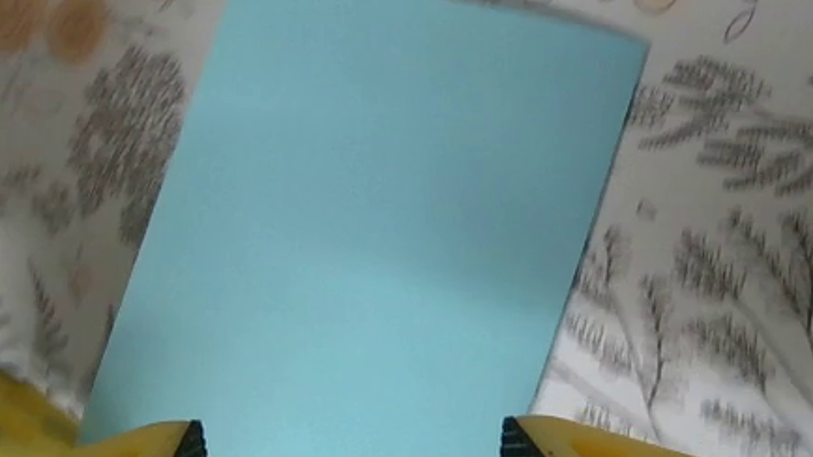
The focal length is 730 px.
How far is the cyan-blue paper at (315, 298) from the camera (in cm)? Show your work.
Actual span ≈ 10.0 cm
Edge pixels: (144, 241), (539, 373)
Span in pixels = √((539 - 144)² + (373 - 241)²) = 416 px
Depth = focal length · actual span / span in pixels = 730 · 10.0 / 416 = 17.5 cm
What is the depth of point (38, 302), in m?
0.247
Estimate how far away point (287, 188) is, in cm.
18.1
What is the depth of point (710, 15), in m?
0.157
